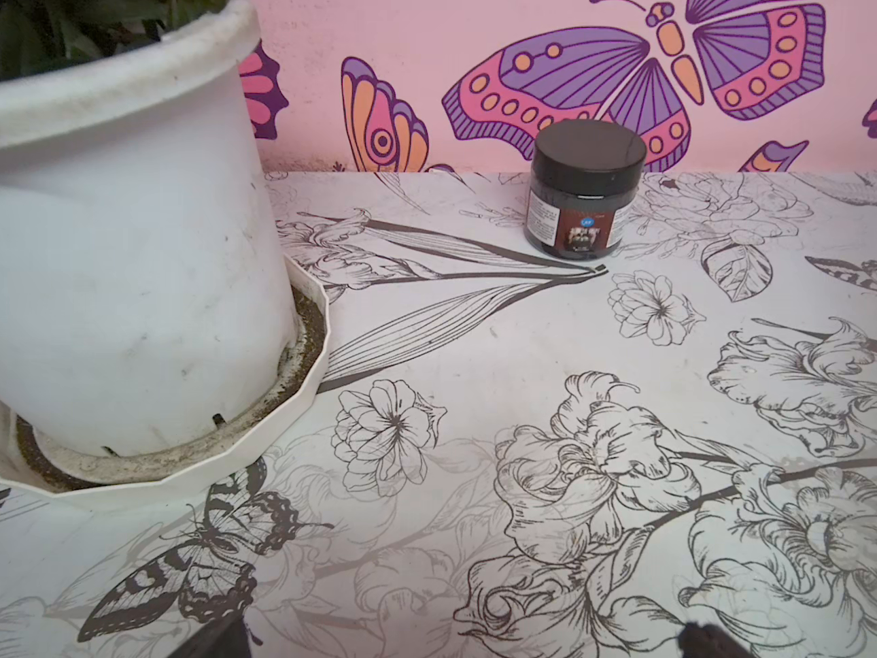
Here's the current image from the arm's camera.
The estimated width of the black jar is 6.3 centimeters.
From the lens, the black jar is about 26.7 centimeters away.
